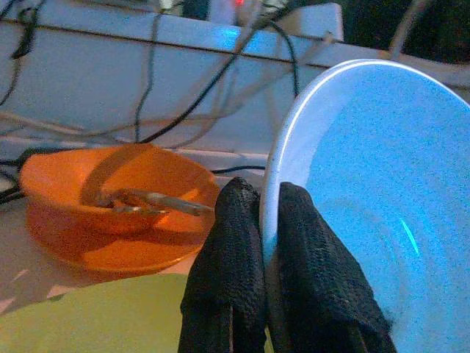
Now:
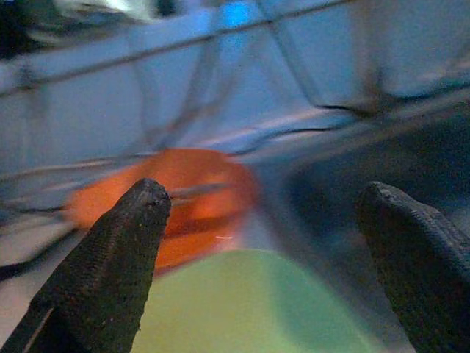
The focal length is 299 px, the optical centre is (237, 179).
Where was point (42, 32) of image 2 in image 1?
out of view
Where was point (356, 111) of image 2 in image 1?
hidden
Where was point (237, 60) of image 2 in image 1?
[245, 84]
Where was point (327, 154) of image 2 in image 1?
hidden
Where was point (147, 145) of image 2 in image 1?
[127, 131]
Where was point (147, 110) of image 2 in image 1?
[140, 97]
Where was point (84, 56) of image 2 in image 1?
[94, 19]
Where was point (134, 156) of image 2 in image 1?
[109, 137]
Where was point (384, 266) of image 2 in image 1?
on the gripper
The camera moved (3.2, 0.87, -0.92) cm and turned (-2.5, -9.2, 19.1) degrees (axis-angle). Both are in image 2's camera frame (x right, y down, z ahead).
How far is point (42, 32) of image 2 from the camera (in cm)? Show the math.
Match in image 1: out of view, so can't triangulate
Estimated depth ~ 38.3 cm
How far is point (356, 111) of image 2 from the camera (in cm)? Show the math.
Match in image 1: hidden, so can't triangulate
Estimated depth ~ 50.8 cm
